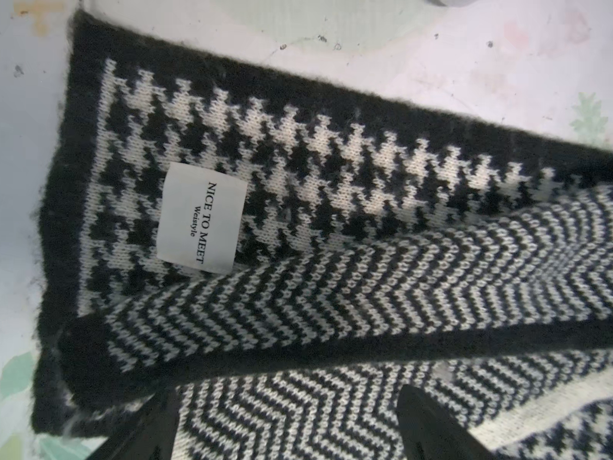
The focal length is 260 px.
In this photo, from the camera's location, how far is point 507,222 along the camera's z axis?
135 millimetres

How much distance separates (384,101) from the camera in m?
0.14

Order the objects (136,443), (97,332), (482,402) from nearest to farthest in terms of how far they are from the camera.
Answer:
(136,443)
(97,332)
(482,402)

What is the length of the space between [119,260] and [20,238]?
50 mm

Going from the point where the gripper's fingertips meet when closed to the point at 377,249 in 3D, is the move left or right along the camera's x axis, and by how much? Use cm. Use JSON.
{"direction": "right", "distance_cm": 4.1}

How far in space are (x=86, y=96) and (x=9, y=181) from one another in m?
0.06

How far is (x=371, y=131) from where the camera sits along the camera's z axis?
14.4cm

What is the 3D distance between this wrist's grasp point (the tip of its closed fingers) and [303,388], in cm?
5.3

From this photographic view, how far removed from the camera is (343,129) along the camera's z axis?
5.58 inches

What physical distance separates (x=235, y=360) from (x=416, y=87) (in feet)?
0.54

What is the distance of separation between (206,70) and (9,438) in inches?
8.44

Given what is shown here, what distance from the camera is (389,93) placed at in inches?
5.67

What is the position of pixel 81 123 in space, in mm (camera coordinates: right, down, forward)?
(-113, -50, 124)

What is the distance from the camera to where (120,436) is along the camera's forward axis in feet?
0.20

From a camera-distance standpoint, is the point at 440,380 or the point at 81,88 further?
the point at 440,380

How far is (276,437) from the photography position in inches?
5.40

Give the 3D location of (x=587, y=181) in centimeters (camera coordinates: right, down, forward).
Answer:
(15.9, -2.6, 16.0)

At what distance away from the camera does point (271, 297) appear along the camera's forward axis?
4.85 inches

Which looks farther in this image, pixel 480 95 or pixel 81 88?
pixel 480 95

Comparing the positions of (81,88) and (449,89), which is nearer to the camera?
(81,88)

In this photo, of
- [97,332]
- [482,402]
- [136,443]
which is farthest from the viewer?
[482,402]

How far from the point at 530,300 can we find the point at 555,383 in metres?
0.06

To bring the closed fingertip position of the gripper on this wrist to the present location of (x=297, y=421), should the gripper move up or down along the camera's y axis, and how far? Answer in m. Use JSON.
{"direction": "down", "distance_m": 0.045}

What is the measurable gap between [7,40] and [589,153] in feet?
1.02

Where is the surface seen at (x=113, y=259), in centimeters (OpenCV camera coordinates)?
(-10.2, 1.5, 12.8)

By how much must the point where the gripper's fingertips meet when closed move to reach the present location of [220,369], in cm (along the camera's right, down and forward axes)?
(-3.6, 0.9, 2.9)

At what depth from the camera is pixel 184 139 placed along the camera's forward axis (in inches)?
5.15
